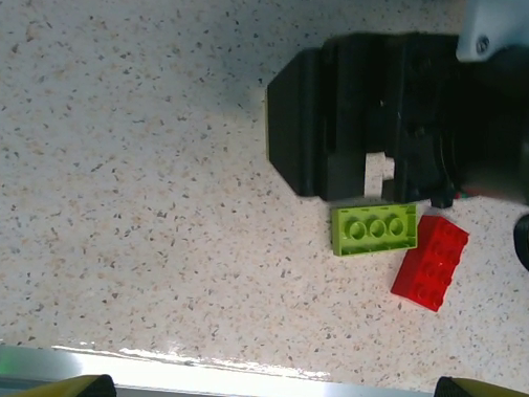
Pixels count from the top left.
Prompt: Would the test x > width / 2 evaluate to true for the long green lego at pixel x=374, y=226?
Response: yes

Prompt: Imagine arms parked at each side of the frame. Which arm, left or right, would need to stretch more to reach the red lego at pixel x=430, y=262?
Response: left

